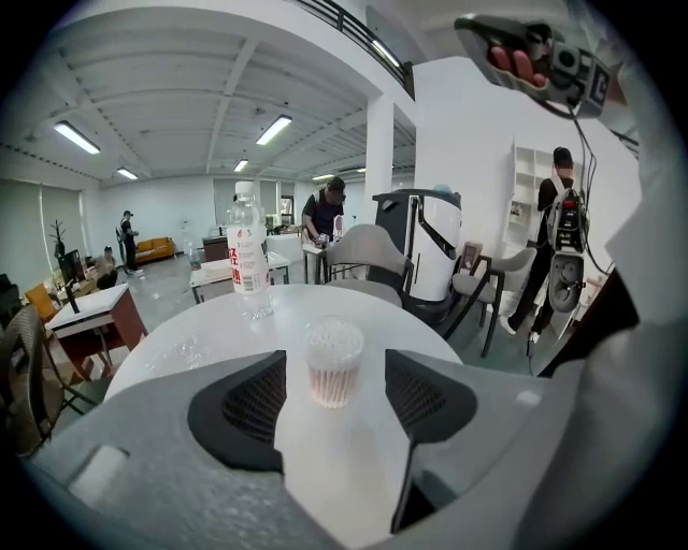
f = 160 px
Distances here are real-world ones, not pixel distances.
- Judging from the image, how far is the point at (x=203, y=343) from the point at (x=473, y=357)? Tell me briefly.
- They're about 58.1 in apart.
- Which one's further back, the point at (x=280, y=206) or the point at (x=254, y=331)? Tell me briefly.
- It would be the point at (x=280, y=206).
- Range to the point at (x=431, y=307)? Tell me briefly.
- 46.6 in, roughly.
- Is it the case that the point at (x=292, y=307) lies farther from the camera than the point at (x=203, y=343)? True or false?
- true
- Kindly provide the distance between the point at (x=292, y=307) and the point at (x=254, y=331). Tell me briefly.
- Looks like 3.6 in.
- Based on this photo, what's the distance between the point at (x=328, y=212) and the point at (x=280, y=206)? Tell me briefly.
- 159.6 in or so.
